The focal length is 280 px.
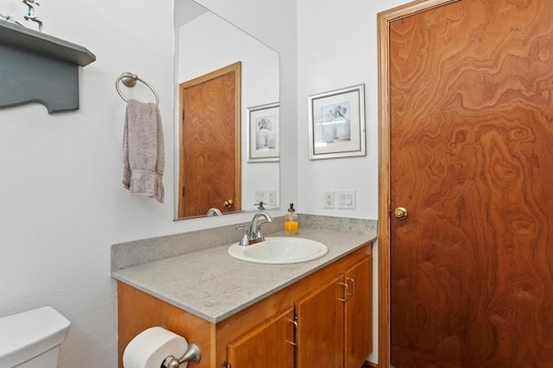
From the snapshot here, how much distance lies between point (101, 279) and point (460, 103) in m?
1.79

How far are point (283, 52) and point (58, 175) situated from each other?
1.47m

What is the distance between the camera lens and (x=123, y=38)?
111cm

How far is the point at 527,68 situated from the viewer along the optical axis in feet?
3.97

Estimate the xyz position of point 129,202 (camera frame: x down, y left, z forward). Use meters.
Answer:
(0.07, 0.57, 1.14)

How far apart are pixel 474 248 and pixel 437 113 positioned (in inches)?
28.6

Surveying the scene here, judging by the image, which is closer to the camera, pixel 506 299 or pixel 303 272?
pixel 303 272

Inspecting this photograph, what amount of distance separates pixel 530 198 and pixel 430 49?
2.94 ft

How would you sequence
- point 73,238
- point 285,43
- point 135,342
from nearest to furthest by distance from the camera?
point 135,342, point 73,238, point 285,43

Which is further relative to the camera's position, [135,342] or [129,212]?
[129,212]

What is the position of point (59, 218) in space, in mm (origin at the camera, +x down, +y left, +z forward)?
(113, 714, 972)

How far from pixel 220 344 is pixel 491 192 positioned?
138cm

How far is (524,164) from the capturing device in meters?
1.23

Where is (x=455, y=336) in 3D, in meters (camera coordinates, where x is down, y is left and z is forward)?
(0.80, -0.95, 1.44)

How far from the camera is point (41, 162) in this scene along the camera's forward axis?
0.93 meters

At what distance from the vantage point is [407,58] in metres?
1.52

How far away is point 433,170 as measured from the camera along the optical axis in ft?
4.78

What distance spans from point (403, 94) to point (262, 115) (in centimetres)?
84

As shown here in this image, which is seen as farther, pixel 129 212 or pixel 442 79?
pixel 442 79

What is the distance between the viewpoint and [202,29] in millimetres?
1389

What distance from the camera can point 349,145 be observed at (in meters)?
1.73

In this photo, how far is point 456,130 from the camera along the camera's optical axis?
1388mm

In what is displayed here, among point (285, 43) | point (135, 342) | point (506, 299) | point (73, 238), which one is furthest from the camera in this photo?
point (285, 43)
